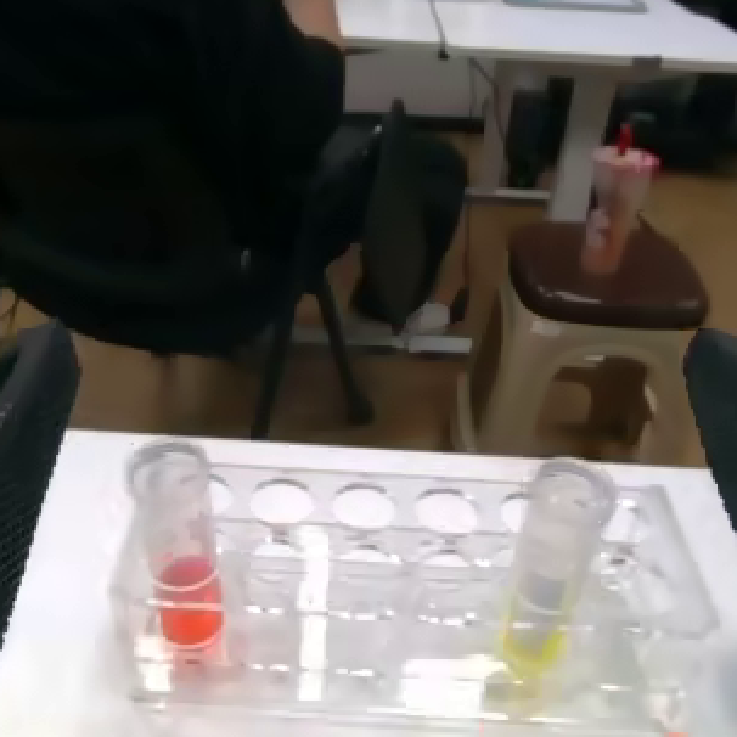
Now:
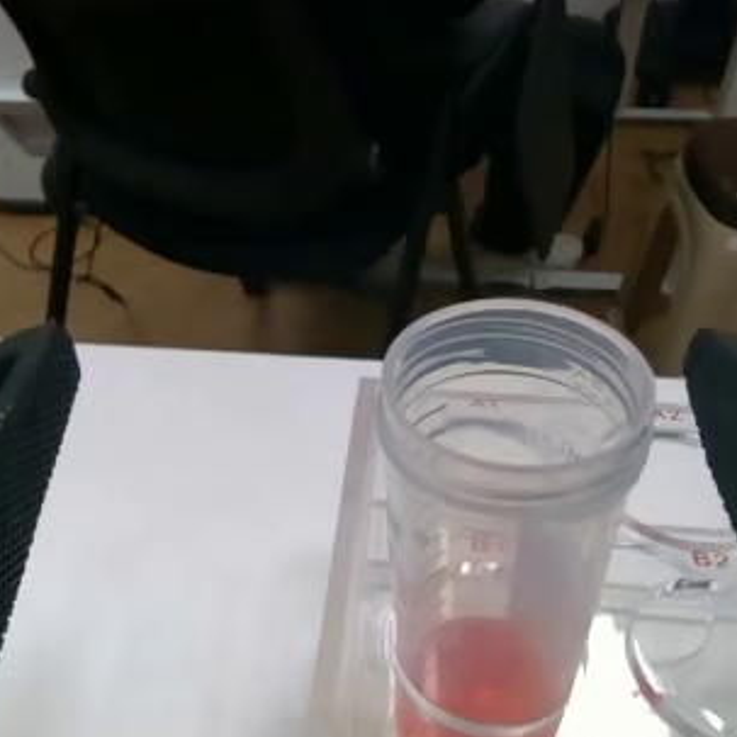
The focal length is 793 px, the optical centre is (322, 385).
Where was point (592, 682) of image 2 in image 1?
[272, 602]
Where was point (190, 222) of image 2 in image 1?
[98, 302]
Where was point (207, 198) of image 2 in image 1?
[111, 285]
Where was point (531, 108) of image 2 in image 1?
[376, 217]
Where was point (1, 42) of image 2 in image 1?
out of view
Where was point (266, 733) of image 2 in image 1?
[109, 629]
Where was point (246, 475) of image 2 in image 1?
[110, 504]
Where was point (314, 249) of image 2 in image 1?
[201, 327]
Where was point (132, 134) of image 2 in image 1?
[49, 230]
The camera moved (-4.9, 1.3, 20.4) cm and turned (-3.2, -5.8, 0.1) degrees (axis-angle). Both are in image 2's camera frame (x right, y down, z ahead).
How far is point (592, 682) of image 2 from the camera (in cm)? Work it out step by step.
Same point in image 1: (272, 602)
Lens distortion: small
With the camera's turn undone = (272, 602) rotated by (3.2, 5.8, -0.1) degrees = (353, 555)
Shift in x = 353 - 592 = -239 px
Pixels from centre = 353 - 322 = 31 px
Depth = (focal length * move right - pixels from centre * move ahead) / shift = (793 * (-4.9) - 31 * 20.4) / (-239) = (-3885.7 - 632.4) / (-239) = -4518.1 / (-239) = 18.9 cm
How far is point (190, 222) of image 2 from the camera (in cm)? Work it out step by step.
Same point in image 1: (98, 302)
Lens distortion: small
With the camera's turn undone = (98, 302) rotated by (3.2, 5.8, -0.1) degrees = (181, 260)
Shift in y = 260 - 222 = 38 px
Pixels from centre = 260 - 385 = -125 px
Depth = (focal length * move down - pixels from centre * move ahead) / shift = (793 * 1.3 - (-125) * 20.4) / 38 = (1030.9 - (-2550)) / 38 = 3580.9 / 38 = 94.2 cm
